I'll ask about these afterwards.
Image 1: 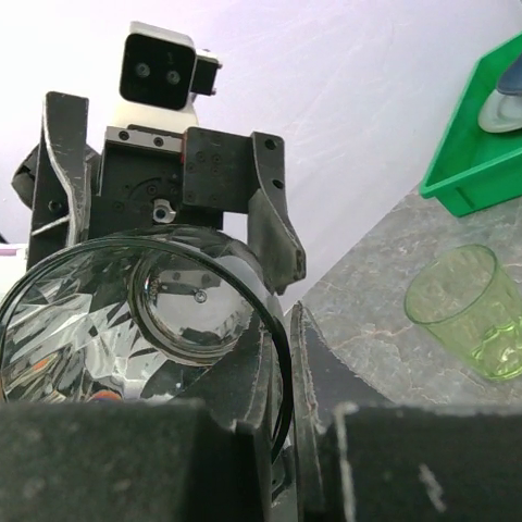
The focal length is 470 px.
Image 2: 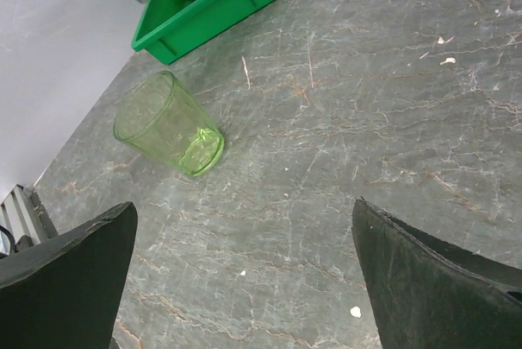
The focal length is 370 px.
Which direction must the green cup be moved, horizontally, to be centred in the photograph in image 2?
Right.
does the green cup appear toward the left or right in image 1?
Right.
